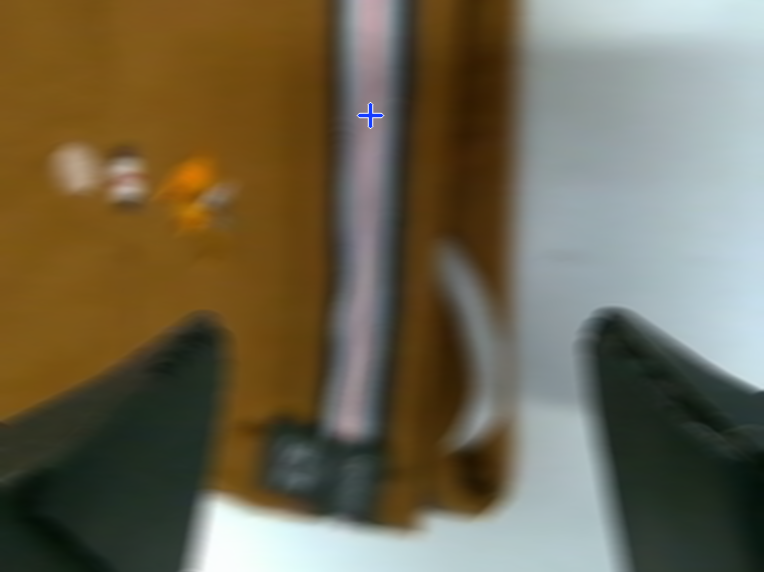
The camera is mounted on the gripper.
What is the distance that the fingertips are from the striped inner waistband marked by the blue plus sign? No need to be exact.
about 0.05 meters
